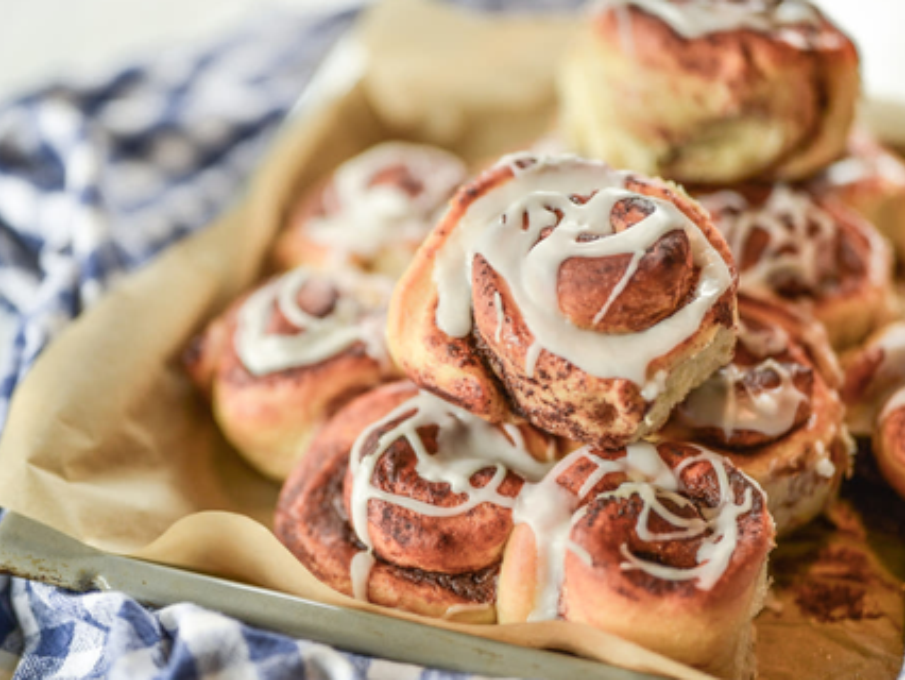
<question>How wide should I open the fingers to get around the baked pastry at (x=568, y=298)?</question>
<answer>7.5 cm</answer>
<question>From the camera, how far is the baked pastry at (x=568, y=298)?</question>
<answer>34.3 cm</answer>
